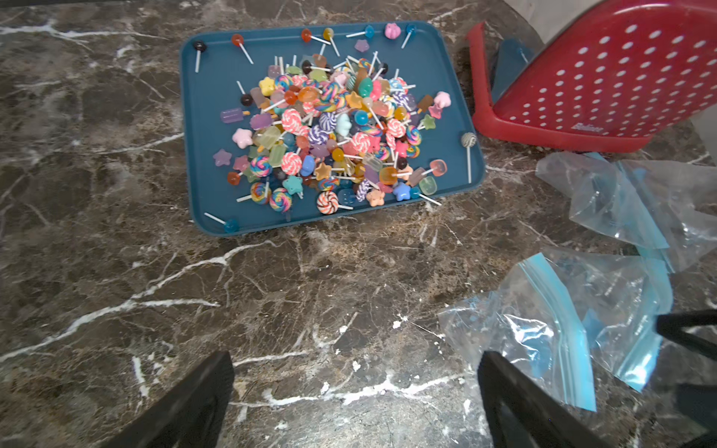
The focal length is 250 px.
> which way in the cam pic up or down so the jaws face the blue tray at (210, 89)
up
> Measured only along the gripper's pointing direction, how far away from the fingertips is the blue tray? I need it in millimetres. Leave out the unit.
309
> The ziploc bag at (628, 291) — how far ahead of the fingertips along the approach axis? I need it in millimetres. Leave out the unit.
182
